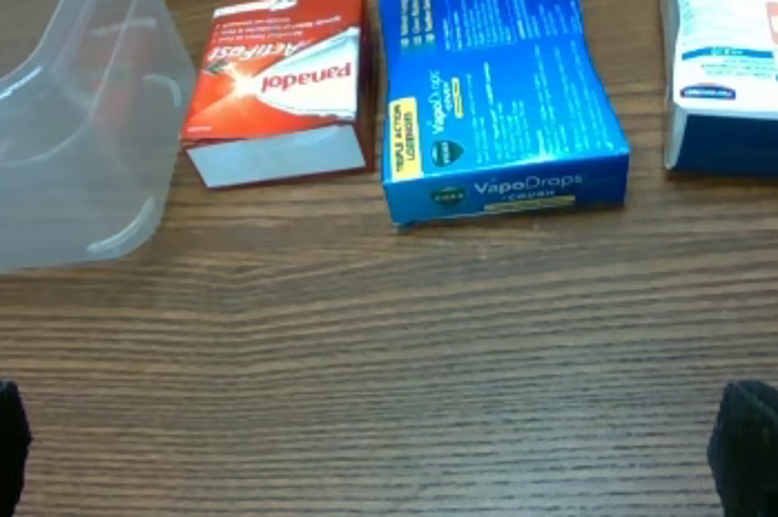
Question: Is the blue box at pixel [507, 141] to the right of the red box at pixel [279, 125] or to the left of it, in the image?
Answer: right

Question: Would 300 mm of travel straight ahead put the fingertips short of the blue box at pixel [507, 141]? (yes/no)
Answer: No.

